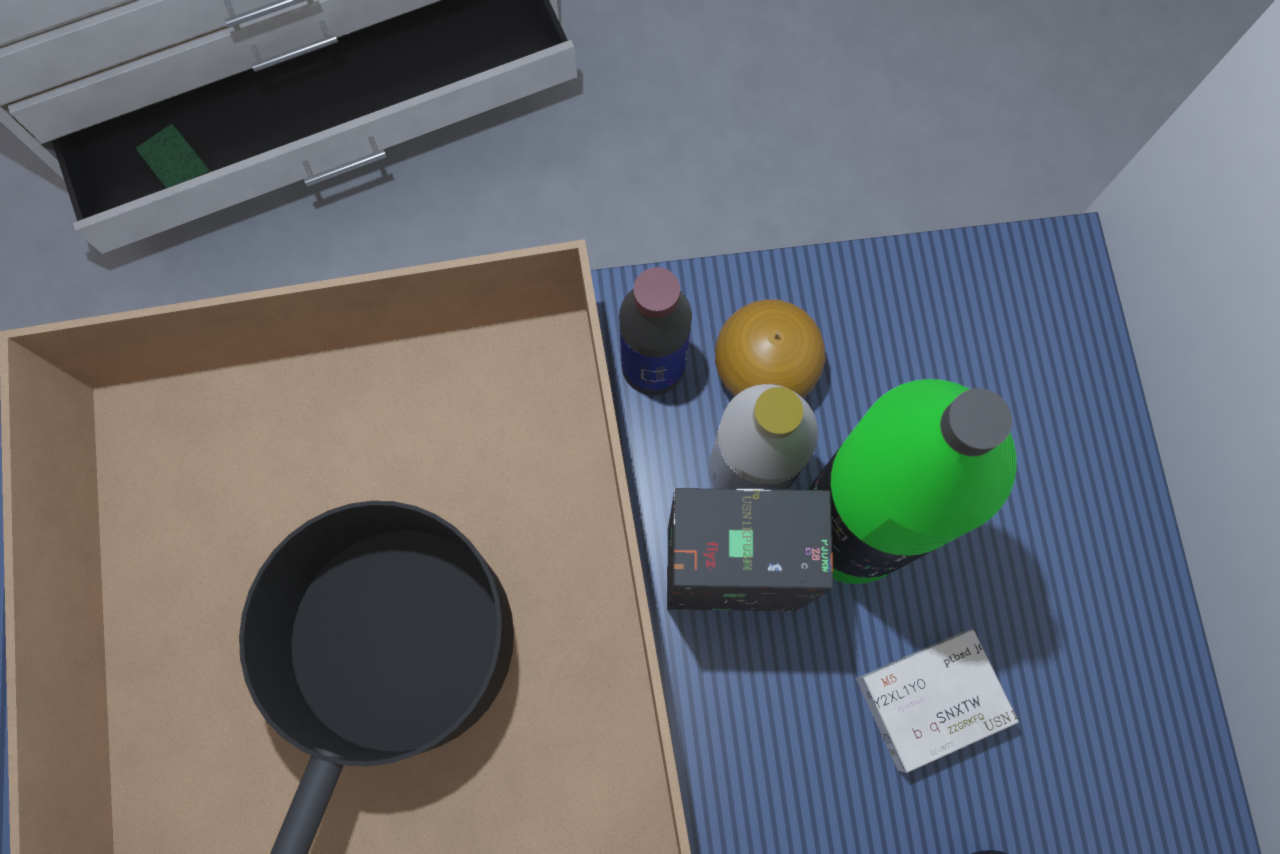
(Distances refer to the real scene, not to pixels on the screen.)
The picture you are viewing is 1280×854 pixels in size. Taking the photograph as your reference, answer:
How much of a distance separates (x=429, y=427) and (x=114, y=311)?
39.27 inches

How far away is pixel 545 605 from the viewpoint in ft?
2.596

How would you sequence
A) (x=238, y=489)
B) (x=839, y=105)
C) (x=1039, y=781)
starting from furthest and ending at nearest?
(x=839, y=105) → (x=238, y=489) → (x=1039, y=781)

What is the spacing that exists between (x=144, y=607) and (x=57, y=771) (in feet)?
0.436

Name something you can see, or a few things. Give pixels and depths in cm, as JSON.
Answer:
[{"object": "box", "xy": [748, 549], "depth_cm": 64.6}, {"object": "pot", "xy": [371, 644], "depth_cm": 78.0}]

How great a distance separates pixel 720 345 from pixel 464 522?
9.20 inches

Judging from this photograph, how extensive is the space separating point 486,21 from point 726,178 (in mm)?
427

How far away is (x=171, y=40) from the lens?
135.5cm

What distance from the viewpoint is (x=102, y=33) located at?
51.14 inches

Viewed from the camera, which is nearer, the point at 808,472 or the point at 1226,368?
the point at 1226,368

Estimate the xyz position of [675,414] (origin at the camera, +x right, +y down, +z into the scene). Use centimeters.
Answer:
(2.8, -1.0, 83.2)

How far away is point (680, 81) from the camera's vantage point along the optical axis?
5.541ft

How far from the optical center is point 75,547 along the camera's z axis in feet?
2.507

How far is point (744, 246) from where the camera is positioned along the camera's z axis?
63.68 inches

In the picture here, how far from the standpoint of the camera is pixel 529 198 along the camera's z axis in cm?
163.7

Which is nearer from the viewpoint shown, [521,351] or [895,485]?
[895,485]

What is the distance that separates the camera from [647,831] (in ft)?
2.465

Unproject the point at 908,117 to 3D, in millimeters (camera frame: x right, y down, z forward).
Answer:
(421, -485, 1673)
